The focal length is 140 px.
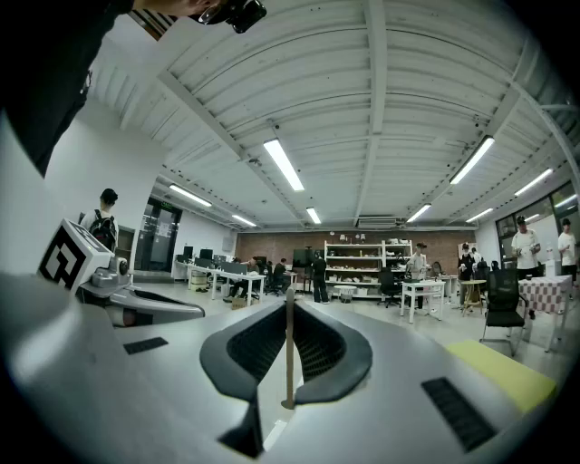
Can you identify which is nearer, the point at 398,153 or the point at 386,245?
the point at 398,153

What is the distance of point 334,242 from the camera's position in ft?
15.56

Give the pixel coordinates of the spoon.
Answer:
(288, 354)

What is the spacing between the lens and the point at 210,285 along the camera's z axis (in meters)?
3.98

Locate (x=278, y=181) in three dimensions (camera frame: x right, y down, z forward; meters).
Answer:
(-0.268, -1.115, 2.854)

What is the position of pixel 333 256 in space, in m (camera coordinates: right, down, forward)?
(1.375, 0.786, 4.330)

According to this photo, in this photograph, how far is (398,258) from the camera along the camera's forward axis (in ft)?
11.78

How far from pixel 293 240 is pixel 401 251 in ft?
12.58

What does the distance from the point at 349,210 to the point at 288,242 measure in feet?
8.18

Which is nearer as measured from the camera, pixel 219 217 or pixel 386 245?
pixel 386 245

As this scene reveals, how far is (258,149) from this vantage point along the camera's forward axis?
6.443 ft

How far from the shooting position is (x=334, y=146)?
71.12 inches

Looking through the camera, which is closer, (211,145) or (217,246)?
(211,145)

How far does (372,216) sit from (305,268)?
9.502ft

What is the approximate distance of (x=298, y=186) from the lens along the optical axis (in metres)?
2.27

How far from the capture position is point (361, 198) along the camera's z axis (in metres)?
2.82

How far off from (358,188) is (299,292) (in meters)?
3.82

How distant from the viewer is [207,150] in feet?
6.37
